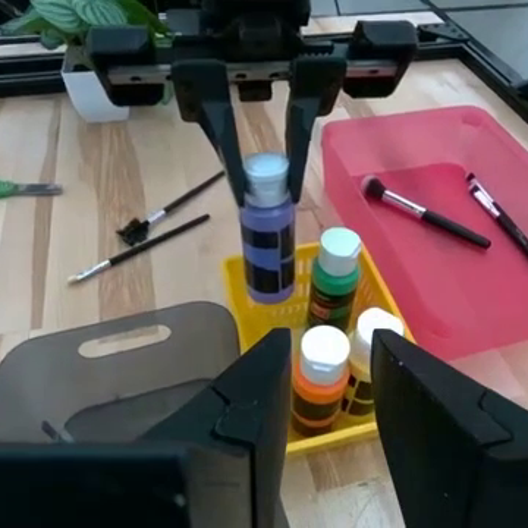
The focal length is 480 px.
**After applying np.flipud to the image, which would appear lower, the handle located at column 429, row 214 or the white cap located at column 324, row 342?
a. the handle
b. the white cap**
a.

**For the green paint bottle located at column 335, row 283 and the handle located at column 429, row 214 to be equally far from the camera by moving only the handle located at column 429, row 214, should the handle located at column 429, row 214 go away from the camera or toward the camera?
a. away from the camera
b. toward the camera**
b.

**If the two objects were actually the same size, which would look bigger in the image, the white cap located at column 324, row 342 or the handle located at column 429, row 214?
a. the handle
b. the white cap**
b.

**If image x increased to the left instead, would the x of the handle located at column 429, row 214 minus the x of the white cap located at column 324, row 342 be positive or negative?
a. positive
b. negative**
b.

